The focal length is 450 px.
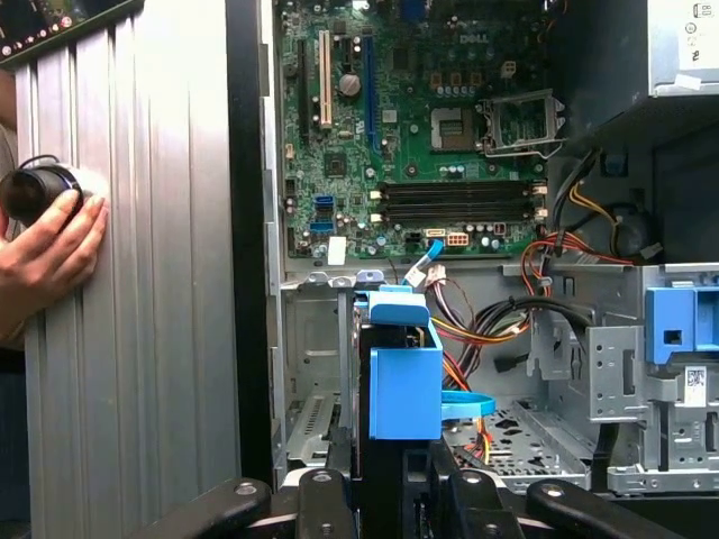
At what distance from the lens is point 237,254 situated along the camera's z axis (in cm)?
26.3

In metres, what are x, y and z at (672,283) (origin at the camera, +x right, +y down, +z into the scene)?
(0.191, 0.005, 0.269)

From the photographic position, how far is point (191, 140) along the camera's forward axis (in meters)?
0.439

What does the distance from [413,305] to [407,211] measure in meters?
0.300

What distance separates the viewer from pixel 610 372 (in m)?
0.274

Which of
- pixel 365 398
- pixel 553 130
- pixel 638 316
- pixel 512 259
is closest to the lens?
pixel 365 398

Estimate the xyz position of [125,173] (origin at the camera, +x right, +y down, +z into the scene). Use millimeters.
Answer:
(-234, -102, 440)

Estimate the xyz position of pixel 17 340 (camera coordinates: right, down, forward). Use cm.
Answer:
(-35.0, 6.7, 45.0)

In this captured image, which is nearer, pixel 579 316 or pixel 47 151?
pixel 579 316

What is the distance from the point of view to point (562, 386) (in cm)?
39.6

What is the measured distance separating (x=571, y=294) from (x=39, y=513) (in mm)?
560

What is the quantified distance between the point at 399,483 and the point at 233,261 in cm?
17.7

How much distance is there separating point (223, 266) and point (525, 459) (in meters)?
0.318

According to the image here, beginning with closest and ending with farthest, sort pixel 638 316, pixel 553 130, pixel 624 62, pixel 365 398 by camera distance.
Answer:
pixel 365 398, pixel 638 316, pixel 624 62, pixel 553 130

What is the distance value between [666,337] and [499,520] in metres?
0.240

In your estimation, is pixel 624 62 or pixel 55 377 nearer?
pixel 624 62

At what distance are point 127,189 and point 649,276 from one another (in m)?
0.453

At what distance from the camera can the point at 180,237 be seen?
1.452ft

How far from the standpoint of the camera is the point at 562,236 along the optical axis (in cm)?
37.7

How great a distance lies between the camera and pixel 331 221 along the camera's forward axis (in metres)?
0.416

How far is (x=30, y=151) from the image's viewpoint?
0.439 meters

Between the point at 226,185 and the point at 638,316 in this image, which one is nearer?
the point at 638,316

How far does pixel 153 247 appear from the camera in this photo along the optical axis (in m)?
0.443
